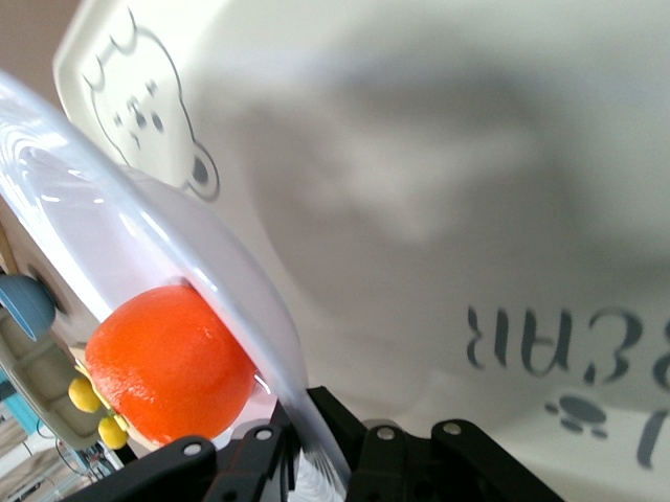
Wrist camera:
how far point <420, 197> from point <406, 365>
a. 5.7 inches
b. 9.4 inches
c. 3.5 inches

c.

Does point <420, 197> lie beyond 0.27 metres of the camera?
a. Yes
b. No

b.

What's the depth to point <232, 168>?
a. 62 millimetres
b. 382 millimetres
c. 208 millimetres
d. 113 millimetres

c.

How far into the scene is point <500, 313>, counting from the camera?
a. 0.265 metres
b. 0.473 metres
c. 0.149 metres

c.

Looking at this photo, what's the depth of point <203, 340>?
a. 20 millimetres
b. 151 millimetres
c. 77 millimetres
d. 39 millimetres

b.

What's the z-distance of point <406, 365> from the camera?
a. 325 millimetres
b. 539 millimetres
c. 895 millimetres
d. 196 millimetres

d.

